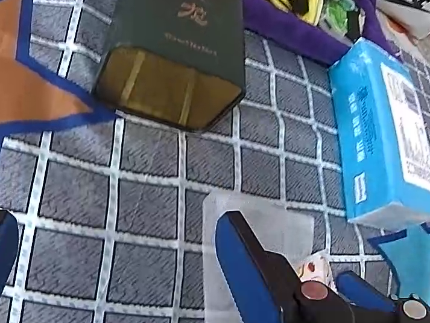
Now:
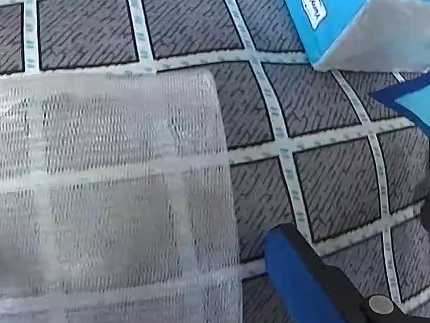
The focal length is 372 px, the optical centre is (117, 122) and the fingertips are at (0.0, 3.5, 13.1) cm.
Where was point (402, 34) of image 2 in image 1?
[395, 217]
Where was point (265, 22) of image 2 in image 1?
[332, 190]
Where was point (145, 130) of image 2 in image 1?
[282, 237]
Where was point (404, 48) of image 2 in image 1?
[393, 222]
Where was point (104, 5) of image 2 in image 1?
[270, 162]
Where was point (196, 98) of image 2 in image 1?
[304, 227]
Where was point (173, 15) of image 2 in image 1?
[296, 177]
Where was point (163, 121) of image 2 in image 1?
[289, 234]
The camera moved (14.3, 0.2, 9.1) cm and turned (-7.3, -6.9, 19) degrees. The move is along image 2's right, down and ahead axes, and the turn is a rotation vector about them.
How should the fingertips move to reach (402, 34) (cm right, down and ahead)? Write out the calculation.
Match in image 1: (395, 217)
Lens distortion: too large to triangulate
Depth ≈ 11.1 cm
Right of the camera ≈ 11.2 cm
Down from the camera ≈ -3.4 cm
Offset = (right, down, depth) − fingertips = (11.2, -3.4, 11.1) − (0.0, 3.5, 13.1) = (11.2, -6.9, -2.0) cm
Would closing now pinch that exact spot? no
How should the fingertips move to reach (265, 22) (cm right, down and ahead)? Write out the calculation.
Match in image 1: (332, 190)
Lens distortion: too large to triangulate
Depth ≈ 14.7 cm
Right of the camera ≈ 6.4 cm
Down from the camera ≈ -4.3 cm
Offset = (right, down, depth) − fingertips = (6.4, -4.3, 14.7) − (0.0, 3.5, 13.1) = (6.4, -7.8, 1.6) cm
Would closing now pinch that exact spot? no
